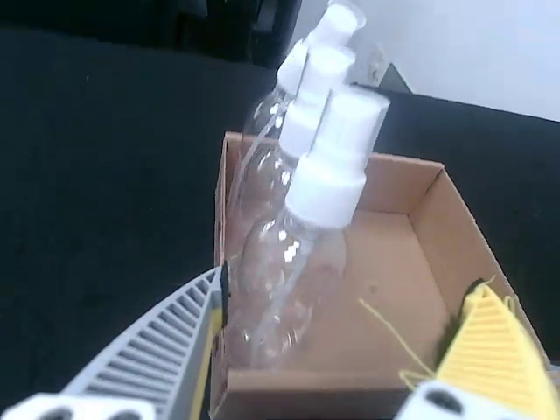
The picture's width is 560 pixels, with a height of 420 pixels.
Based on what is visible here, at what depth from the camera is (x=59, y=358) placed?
187 mm

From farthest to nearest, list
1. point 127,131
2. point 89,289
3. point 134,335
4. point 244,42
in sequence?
point 244,42 → point 127,131 → point 89,289 → point 134,335

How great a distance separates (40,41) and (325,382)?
38.2 cm

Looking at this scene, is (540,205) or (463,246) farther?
(540,205)

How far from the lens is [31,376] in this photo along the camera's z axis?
0.179 metres

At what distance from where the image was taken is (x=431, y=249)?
0.938 feet

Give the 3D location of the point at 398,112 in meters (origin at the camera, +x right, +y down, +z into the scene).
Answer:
(0.140, -0.100, 0.435)

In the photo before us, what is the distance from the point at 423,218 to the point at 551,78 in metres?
0.552

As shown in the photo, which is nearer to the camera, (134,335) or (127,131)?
(134,335)

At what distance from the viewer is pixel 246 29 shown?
1283mm

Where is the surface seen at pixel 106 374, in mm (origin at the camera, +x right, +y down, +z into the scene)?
(-33, 35, 82)

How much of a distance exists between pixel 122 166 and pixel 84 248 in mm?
73

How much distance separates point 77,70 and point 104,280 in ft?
0.724

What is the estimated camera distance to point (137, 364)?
0.086m

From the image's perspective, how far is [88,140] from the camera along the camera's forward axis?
0.291 metres

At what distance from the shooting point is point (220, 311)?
11.3 centimetres

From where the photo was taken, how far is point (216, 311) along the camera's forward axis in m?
0.112
